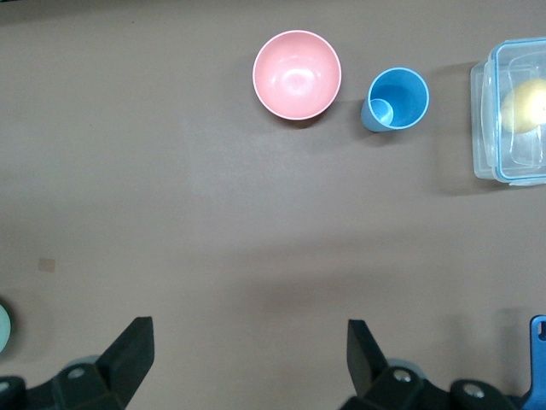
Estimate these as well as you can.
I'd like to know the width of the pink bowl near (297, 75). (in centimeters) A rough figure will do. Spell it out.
Fourteen centimetres
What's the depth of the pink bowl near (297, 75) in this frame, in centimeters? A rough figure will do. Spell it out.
Fifty-five centimetres
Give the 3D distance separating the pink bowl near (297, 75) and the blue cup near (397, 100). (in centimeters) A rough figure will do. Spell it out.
Seventeen centimetres
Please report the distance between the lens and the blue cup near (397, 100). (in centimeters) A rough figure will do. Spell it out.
Fifty-three centimetres
